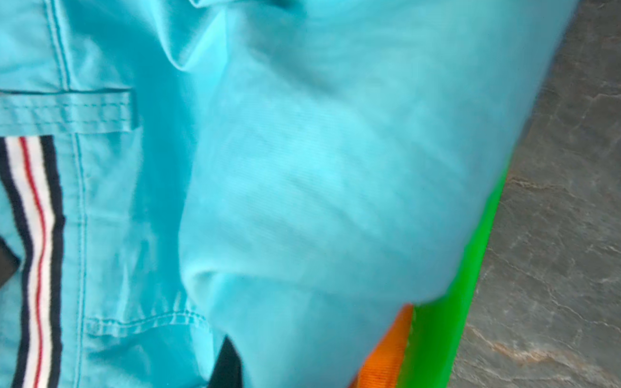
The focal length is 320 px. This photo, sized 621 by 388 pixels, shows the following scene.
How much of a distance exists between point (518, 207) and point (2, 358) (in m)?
0.301

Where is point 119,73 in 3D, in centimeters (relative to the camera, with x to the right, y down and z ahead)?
(-6.2, -3.7, 9.3)

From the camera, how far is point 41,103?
0.278ft

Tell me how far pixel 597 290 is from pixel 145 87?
28.8 cm

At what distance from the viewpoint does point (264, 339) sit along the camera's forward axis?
0.070m

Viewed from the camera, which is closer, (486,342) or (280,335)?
(280,335)

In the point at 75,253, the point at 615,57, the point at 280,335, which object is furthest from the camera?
the point at 615,57

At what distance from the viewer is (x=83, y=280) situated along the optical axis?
0.109 metres

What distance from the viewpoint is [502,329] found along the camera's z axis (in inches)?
10.04

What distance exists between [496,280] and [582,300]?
0.149 ft

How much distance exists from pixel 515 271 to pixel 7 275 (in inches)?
11.41

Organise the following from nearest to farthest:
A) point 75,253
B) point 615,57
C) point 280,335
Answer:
point 280,335
point 75,253
point 615,57

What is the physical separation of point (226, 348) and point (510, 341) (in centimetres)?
24.3

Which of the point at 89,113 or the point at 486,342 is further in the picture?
the point at 486,342

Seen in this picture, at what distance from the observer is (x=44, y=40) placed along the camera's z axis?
7.9 centimetres

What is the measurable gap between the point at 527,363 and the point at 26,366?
0.949ft

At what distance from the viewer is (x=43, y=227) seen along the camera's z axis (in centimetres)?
10.1

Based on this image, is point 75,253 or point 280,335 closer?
point 280,335

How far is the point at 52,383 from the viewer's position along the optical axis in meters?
0.116

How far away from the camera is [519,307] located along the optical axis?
252 mm

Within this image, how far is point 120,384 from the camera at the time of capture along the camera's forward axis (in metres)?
0.123

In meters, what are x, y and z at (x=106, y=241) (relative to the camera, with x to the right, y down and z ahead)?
(-0.075, 0.016, 0.108)

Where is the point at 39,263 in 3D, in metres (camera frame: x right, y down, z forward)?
(-0.100, 0.024, 0.105)
